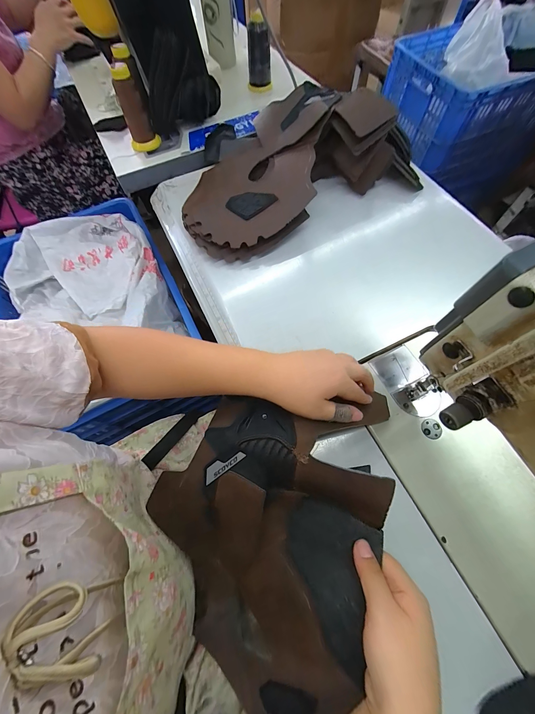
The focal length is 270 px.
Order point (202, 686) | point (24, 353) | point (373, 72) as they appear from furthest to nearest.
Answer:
point (373, 72) > point (202, 686) > point (24, 353)

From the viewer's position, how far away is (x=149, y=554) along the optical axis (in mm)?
216

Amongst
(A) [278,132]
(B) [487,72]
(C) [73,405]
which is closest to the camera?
(C) [73,405]

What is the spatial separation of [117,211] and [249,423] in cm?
71.9

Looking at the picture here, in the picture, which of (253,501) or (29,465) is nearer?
(29,465)

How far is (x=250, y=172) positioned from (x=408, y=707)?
0.655m

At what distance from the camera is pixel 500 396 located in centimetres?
21.9

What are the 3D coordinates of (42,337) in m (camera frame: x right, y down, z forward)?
(-0.201, -0.017, 0.241)

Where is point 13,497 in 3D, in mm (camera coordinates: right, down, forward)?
(-163, 90, 173)

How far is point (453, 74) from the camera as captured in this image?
89.7cm

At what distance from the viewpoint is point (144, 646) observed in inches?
7.19

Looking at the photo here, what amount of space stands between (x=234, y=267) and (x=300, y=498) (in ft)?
1.188

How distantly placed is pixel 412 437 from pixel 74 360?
0.390m

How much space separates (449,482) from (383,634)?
0.183 metres

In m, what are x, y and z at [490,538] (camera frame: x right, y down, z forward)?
(0.242, 0.196, 0.293)

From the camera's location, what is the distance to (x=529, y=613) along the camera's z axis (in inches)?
10.52

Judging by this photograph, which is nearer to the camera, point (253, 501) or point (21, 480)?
point (21, 480)

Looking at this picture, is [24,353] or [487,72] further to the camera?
[487,72]

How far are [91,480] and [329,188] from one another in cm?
59.3

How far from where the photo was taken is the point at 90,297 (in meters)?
0.639

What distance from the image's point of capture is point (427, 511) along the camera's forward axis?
31.5 cm

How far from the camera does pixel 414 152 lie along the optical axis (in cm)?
102.9

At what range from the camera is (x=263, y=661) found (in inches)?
11.50
